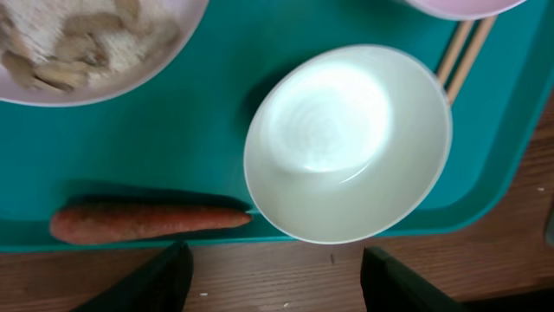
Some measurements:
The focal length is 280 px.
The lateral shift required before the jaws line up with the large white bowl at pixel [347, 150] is 0.051 meters to the right.
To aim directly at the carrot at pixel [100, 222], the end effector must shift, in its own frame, down.
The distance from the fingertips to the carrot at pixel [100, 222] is 0.140 meters.
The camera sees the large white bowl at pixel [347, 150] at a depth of 0.204 meters.
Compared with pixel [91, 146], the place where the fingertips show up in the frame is lower.
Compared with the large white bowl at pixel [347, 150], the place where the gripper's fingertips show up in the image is lower.
